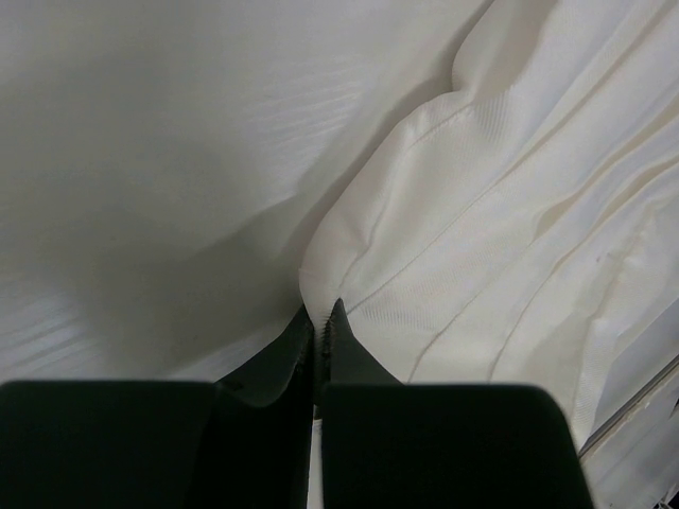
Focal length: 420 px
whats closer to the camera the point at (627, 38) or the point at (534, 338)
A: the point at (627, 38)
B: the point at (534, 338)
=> A
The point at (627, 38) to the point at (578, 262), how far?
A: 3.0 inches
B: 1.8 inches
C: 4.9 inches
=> C
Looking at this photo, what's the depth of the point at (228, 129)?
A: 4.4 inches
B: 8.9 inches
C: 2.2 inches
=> A
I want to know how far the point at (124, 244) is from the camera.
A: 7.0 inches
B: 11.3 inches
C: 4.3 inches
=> C
